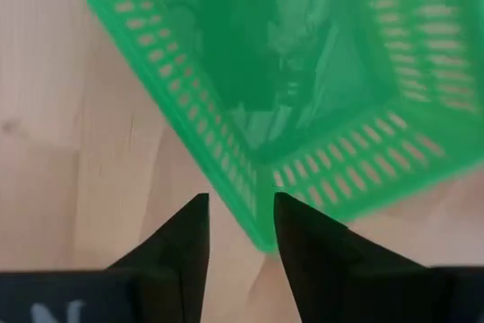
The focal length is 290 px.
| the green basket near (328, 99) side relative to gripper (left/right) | right |
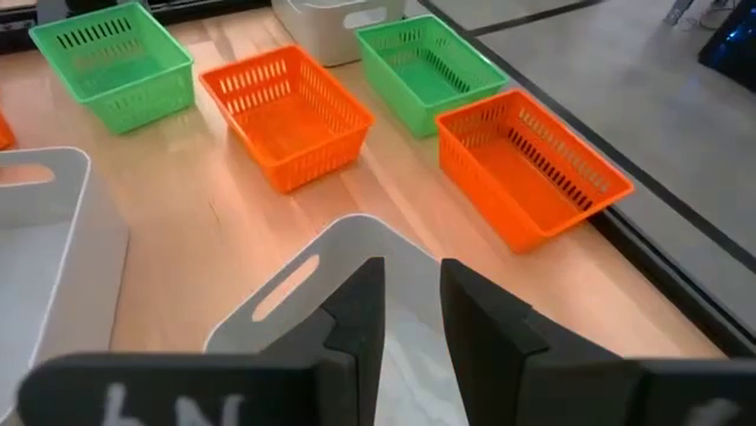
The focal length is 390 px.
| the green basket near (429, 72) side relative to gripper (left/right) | right |
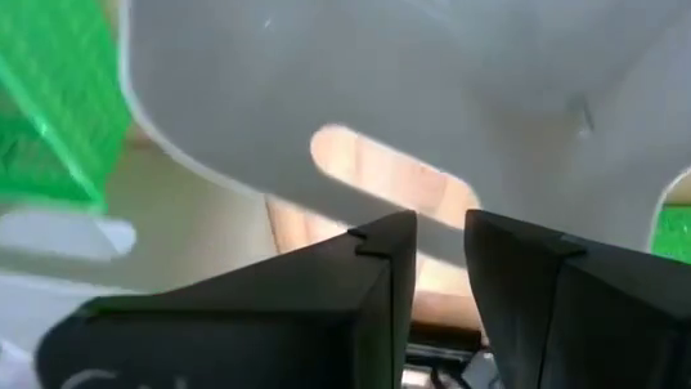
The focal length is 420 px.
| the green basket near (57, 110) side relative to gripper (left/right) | left |
